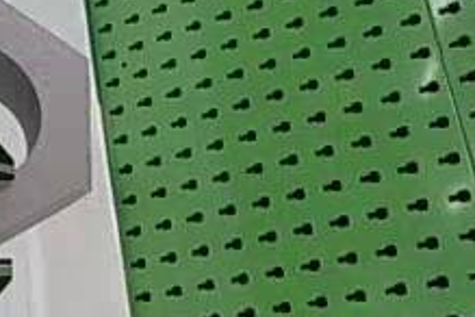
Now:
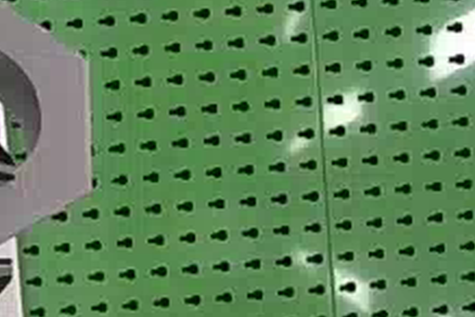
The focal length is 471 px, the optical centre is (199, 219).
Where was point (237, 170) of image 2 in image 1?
[368, 215]
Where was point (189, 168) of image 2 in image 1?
[310, 220]
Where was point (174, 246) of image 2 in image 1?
[303, 313]
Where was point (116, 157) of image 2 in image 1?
[227, 220]
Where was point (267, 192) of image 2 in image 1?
[411, 236]
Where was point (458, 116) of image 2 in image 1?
out of view
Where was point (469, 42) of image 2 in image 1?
out of view
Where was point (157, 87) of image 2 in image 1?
[263, 139]
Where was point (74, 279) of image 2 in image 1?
out of view
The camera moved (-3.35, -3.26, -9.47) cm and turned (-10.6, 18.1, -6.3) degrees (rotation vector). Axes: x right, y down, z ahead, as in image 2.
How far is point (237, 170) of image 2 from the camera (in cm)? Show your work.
Match in image 1: (368, 215)
Lens distortion: small
With the camera's turn undone = (368, 215) rotated by (10.6, -18.1, 6.3) degrees = (218, 139)
Disparity in y = 139 − 170 = -31 px
Pixels from centre = 139 − 219 = -80 px
Depth = (focal length × move down − pixels from centre × move ahead) ÷ disparity = (471 × (-3.26) − (-80) × (-9.47)) ÷ (-31) = (-1535.46 − 757.6) ÷ (-31) = -2293.06 ÷ (-31) = 74.0 cm
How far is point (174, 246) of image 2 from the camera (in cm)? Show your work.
Match in image 1: (303, 313)
Lens distortion: small
With the camera's turn undone = (303, 313) rotated by (10.6, -18.1, 6.3) degrees = (146, 226)
Disparity in x = 146 − 174 = -28 px
Pixels from centre = 146 − 199 = -53 px
Depth = (focal length × move right − pixels from centre × move ahead) ÷ disparity = (471 × (-3.35) − (-53) × (-9.47)) ÷ (-28) = (-1577.85 − 501.91) ÷ (-28) = -2079.76 ÷ (-28) = 74.3 cm
